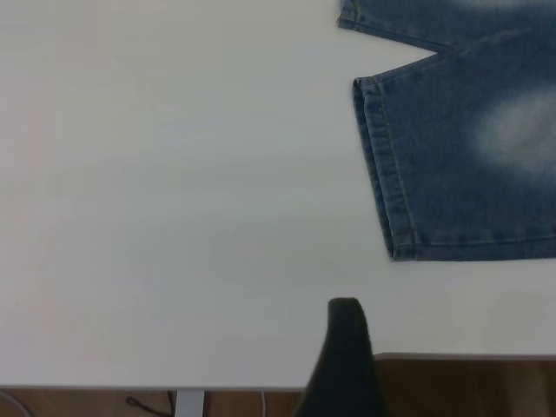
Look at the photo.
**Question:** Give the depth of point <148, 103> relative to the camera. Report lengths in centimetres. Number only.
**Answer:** 48.1

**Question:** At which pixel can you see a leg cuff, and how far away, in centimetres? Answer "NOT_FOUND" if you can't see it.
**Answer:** <381, 175>, 42.6 centimetres

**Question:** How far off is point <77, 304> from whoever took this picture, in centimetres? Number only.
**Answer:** 40.1

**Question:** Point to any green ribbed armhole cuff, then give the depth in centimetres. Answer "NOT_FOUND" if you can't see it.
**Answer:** NOT_FOUND

